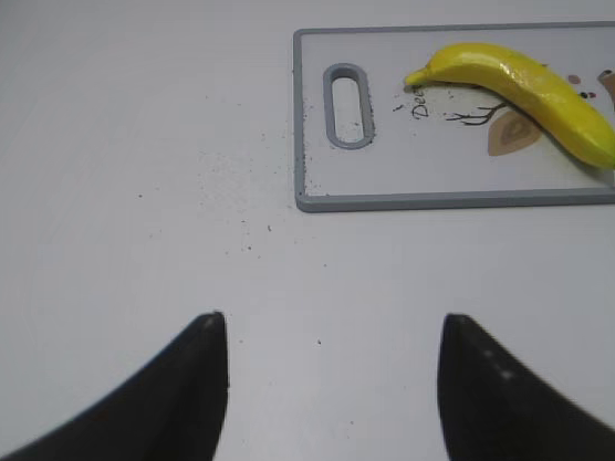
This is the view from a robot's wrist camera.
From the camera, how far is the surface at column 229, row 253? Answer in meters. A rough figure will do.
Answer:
around 0.39 m
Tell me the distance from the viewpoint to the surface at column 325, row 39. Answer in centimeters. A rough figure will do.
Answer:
around 53 cm
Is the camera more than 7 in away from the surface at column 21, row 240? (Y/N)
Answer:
Y
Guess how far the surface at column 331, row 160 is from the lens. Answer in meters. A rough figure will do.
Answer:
around 0.44 m
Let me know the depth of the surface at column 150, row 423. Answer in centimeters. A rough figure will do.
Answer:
around 8 cm
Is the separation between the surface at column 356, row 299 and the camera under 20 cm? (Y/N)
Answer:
N
